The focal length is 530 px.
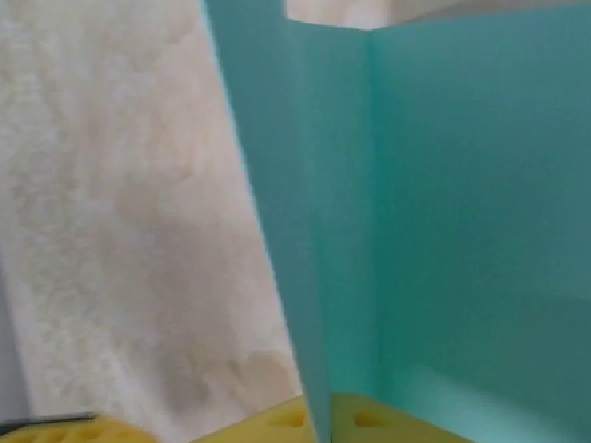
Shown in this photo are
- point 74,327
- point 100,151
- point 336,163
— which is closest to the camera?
point 336,163

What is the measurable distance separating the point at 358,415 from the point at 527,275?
37 mm

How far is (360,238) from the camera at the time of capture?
0.110 m

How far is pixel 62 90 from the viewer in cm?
27.6

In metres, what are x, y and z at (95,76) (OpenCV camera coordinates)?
(-0.087, -0.063, 0.234)

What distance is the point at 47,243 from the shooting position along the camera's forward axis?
1.196 ft

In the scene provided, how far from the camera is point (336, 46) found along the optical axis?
0.321 ft

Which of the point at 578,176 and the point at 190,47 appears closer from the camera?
the point at 578,176

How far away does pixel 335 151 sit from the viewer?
0.100 meters

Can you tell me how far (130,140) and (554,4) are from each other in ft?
0.574

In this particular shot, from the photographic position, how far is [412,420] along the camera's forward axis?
0.077 m

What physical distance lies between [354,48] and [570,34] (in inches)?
1.59

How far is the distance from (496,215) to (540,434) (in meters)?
0.040

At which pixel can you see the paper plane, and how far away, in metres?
(543, 230), 0.083 metres

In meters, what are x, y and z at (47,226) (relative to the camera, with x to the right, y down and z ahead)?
(-0.163, 0.003, 0.355)

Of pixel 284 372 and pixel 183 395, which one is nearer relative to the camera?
pixel 284 372

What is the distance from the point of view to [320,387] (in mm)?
71

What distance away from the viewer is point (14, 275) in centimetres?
49.2
